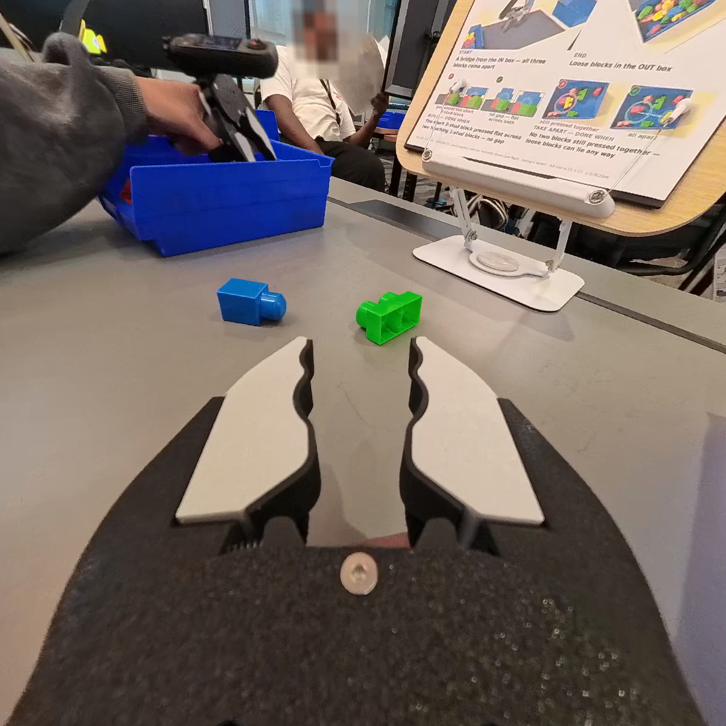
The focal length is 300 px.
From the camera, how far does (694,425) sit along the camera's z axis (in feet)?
0.838

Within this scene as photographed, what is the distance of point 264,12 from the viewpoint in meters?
4.069

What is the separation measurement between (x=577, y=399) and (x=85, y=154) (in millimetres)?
552

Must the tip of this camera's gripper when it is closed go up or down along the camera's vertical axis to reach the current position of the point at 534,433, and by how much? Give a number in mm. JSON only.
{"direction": "down", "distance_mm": 28}

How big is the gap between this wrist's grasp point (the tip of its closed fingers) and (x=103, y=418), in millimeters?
191

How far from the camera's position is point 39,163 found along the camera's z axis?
305mm

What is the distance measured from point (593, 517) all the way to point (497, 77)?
0.460m

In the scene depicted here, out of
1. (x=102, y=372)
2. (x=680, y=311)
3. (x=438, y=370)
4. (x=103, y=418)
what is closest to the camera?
(x=438, y=370)

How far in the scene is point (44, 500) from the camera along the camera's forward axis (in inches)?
6.45

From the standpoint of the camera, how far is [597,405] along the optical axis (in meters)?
0.261

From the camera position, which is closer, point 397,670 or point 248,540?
point 397,670

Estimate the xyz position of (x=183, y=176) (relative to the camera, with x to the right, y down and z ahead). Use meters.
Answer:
(-0.204, -0.212, 0.345)

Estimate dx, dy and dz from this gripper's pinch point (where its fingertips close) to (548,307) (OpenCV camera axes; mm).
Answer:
(233, -60, 238)

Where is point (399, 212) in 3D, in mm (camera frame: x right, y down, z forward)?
(79, -322, 652)

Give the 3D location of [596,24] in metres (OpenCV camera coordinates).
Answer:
(0.223, -0.324, 0.292)

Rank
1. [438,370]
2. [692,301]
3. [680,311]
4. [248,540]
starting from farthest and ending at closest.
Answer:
[692,301]
[680,311]
[438,370]
[248,540]

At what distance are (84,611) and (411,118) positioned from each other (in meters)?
0.512

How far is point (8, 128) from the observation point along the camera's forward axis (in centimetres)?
28.1

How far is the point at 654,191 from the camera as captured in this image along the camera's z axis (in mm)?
265

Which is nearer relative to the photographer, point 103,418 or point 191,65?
point 103,418

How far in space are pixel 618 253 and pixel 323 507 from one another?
4.994 feet

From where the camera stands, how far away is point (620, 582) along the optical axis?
2.04 inches

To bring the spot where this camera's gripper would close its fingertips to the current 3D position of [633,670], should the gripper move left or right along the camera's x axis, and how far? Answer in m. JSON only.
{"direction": "right", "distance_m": 0.039}

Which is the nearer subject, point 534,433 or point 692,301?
point 534,433

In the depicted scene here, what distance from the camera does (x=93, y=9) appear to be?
2.480 m

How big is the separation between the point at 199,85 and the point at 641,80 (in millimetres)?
480

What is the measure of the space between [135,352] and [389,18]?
6.915 m
